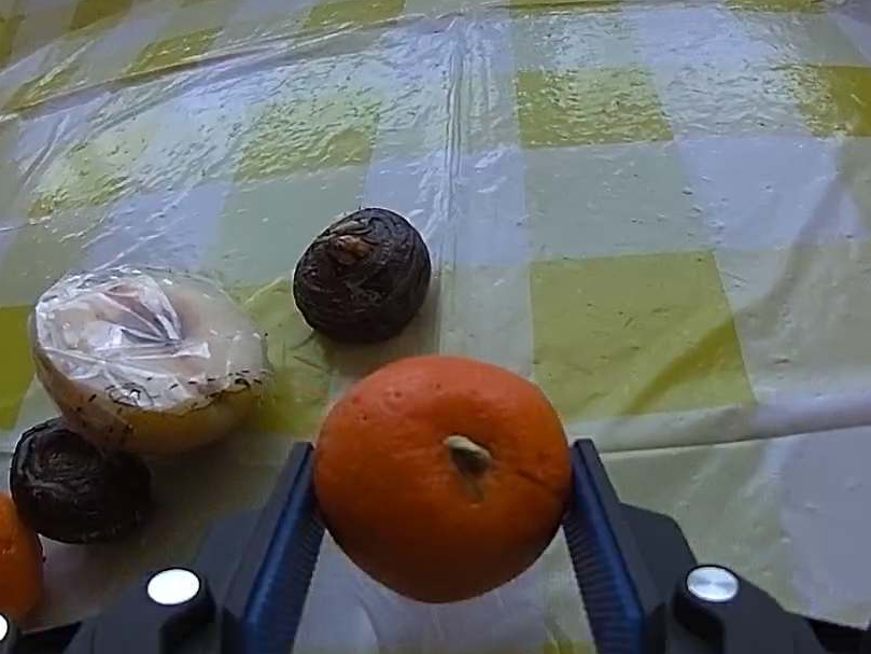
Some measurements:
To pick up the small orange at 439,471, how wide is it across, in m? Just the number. 0.041
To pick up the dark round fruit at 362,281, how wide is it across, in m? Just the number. 0.039
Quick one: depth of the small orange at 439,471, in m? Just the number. 0.096
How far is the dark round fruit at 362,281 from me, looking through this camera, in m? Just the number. 0.177
